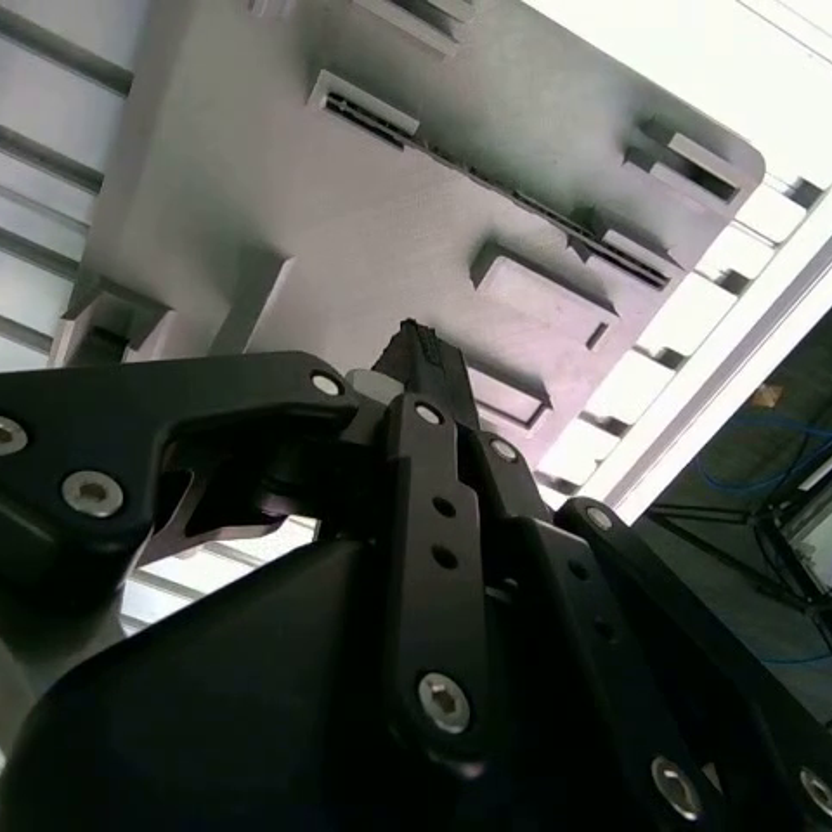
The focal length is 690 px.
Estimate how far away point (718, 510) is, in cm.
127.8
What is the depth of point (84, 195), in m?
0.267
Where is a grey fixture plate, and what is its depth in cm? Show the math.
Position in the image: (240, 182)
Edges: (123, 115), (679, 277)
Span in pixels = √((679 - 123)² + (277 - 115)²) = 579 px
True span ≈ 20.8 cm
Depth = focal length × true span / span in pixels = 690 × 20.8 / 579 = 24.8 cm
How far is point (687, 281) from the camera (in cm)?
27.5
